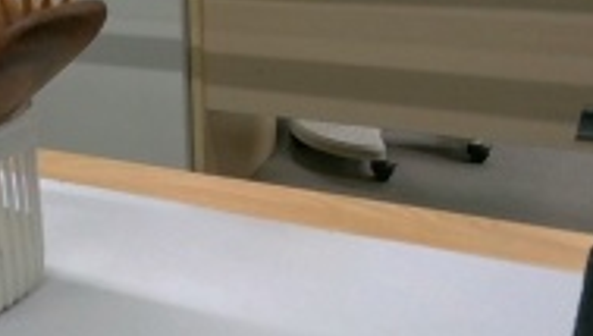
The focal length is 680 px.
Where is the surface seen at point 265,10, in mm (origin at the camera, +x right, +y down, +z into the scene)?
(-72, -327, 1474)

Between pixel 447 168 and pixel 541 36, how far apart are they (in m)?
0.81

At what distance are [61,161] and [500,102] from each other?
3.455 feet

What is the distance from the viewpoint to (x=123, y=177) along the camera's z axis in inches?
21.56

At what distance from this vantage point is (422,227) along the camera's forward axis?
1.601ft

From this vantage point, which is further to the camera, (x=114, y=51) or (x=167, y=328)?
(x=114, y=51)

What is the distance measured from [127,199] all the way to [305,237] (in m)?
0.13

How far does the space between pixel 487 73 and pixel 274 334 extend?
117.3cm

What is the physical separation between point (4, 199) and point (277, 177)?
1.71 metres

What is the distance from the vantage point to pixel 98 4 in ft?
0.96

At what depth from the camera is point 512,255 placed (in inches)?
18.02

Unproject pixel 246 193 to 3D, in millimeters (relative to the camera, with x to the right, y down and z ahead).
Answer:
(-40, 20, 528)

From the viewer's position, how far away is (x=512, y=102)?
142.3cm

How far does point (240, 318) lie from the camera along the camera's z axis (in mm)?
340

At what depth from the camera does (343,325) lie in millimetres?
340

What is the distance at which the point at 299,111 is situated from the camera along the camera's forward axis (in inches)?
61.10

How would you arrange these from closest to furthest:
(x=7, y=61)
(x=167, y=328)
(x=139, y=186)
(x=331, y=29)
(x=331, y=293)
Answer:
1. (x=7, y=61)
2. (x=167, y=328)
3. (x=331, y=293)
4. (x=139, y=186)
5. (x=331, y=29)

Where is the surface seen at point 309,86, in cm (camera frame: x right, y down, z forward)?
(2.0, -17.4, 152.2)

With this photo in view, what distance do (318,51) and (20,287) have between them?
1.20 metres

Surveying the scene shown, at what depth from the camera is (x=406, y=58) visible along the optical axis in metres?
1.44

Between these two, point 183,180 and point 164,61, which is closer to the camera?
point 183,180

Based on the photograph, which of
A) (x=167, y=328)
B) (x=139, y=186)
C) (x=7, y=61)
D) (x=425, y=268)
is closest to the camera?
(x=7, y=61)

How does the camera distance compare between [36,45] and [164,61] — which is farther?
[164,61]
